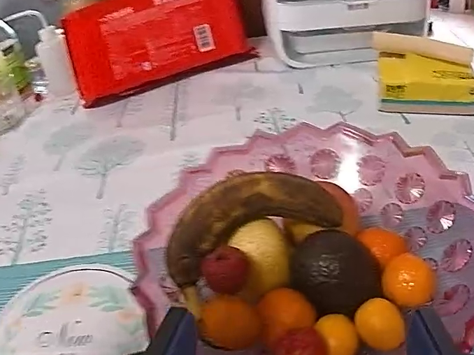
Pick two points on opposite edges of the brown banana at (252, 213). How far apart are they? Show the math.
Physical size ≈ 11.7 cm
Endpoints: (166, 249), (320, 186)
Apparent size = sqrt((320 - 166)^2 + (249 - 186)^2) = 166 px
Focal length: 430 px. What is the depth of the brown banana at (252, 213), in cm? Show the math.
Distance = focal length * physical size / apparent size = 430 * 11.7 / 166 = 30.3 cm
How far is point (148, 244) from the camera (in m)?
0.31
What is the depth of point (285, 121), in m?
0.55
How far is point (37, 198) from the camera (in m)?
0.47
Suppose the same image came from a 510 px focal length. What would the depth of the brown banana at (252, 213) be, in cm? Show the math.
Distance = focal length * physical size / apparent size = 510 * 11.7 / 166 = 35.9 cm
